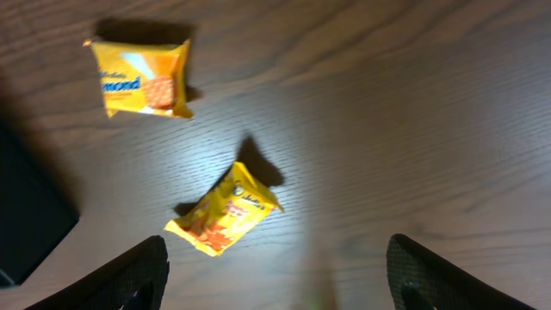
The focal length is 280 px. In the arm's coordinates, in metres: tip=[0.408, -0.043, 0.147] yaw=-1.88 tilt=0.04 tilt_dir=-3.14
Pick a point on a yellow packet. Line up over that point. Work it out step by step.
Yellow packet: pixel (239, 202)
Spot straight below the gripper: (272, 111)
Gap right in the image: about -0.029 m
Gap up in the image: about -0.074 m
Image right, in the arm's axes = (cos(yaw), sin(yaw)) = (cos(-1.88), sin(-1.88)) = (-0.304, -0.953)
Image up, in the arm's axes = (-sin(yaw), cos(yaw)) = (0.953, -0.304)
Move = gap right * image right + gap up * image up = -0.029 * (-0.304, -0.953) + (-0.074) * (0.953, -0.304) = (-0.062, 0.050) m
New position = tip + move = (0.408, -0.043) + (-0.062, 0.050) = (0.346, 0.007) m
Distance to move = sqrt((-0.062)^2 + 0.050^2) = 0.080 m
Lined up before the move (within 0.02 m)? 0.080 >= 0.02, so no
